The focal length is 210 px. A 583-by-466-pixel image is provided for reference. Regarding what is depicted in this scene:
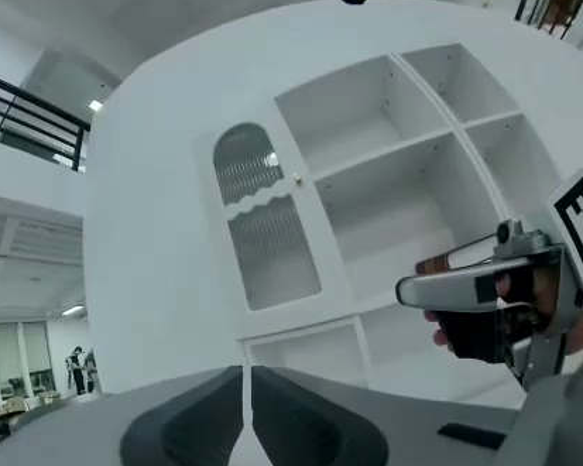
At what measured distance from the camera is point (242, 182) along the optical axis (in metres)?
0.573

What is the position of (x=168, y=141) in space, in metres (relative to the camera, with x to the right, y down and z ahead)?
(-0.667, -0.542, 1.049)

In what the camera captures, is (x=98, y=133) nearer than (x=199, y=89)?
No

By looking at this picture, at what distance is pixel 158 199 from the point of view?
3.172ft

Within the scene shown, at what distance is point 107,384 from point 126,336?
1.578 feet

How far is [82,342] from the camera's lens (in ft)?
10.715

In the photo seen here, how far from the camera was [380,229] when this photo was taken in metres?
0.713

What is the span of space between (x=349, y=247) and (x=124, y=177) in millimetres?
1385

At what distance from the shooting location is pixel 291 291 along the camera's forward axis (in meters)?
0.479

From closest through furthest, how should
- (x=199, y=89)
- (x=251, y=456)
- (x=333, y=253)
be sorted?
(x=333, y=253), (x=251, y=456), (x=199, y=89)

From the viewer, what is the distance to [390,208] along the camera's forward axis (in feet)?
2.360

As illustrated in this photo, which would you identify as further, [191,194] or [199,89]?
[199,89]

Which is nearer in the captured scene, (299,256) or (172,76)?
(299,256)

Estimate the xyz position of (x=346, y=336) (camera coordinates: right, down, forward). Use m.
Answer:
(0.189, 0.329, 0.646)

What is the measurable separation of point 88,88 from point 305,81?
3.892 m

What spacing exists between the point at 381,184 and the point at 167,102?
1375 mm

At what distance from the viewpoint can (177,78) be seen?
120.6cm

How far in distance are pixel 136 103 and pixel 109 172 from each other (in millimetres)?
622

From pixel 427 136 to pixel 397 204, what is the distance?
25.9 centimetres

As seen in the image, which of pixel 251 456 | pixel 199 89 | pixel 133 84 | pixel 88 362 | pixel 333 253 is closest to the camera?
pixel 333 253

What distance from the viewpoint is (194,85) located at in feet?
3.664

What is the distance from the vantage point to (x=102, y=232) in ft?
3.567

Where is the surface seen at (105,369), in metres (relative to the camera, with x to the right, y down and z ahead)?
(-1.161, 0.860, 0.855)
